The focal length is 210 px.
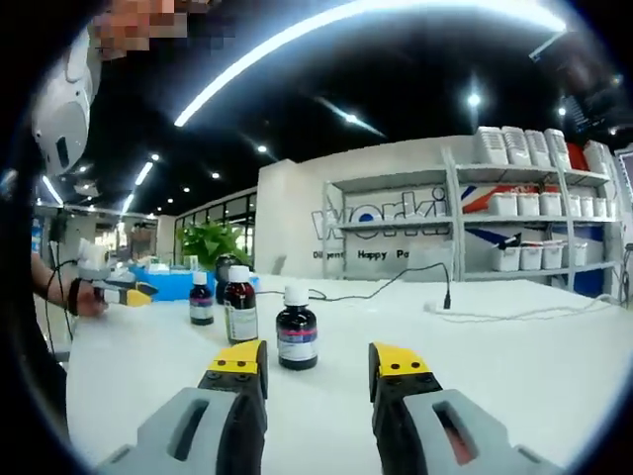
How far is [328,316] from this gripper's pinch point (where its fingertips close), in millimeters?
337

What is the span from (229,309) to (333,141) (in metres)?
3.405

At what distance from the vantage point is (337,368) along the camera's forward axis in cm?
20.9

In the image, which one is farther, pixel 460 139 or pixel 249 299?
pixel 460 139

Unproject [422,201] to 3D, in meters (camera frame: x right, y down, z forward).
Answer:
(1.281, -0.557, 2.496)

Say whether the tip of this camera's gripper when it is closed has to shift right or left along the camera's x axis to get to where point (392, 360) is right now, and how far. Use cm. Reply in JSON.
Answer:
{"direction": "right", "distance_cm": 1.9}

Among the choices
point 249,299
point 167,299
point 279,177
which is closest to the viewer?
point 249,299

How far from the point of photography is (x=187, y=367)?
0.165 metres

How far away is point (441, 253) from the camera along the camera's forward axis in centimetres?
168.7

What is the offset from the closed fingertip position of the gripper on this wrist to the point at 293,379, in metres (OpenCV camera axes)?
(-0.044, 0.085, 0.055)

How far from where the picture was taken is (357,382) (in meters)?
0.177

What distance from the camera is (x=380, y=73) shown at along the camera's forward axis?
1755 mm

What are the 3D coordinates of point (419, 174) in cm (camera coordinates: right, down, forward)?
(109.3, -79.8, 214.8)

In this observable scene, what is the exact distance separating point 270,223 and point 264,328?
3.201 m

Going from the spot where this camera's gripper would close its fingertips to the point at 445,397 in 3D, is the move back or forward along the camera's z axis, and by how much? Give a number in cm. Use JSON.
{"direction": "back", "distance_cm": 8.1}

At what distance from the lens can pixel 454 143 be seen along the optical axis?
7.392 feet

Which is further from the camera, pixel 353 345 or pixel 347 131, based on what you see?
pixel 347 131

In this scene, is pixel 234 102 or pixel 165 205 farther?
pixel 165 205

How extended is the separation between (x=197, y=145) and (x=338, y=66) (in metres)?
2.803

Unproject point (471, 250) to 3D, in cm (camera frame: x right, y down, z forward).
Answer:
(173.3, 8.3, 204.5)

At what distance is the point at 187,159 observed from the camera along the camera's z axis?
336.1 cm

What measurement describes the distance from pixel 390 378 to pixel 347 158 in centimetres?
329.8

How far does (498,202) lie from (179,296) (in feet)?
8.144

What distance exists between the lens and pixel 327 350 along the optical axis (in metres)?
0.260

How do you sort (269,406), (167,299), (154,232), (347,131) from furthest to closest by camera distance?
1. (154,232)
2. (347,131)
3. (167,299)
4. (269,406)

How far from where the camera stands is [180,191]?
4622mm

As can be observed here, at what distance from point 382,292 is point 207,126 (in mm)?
3410
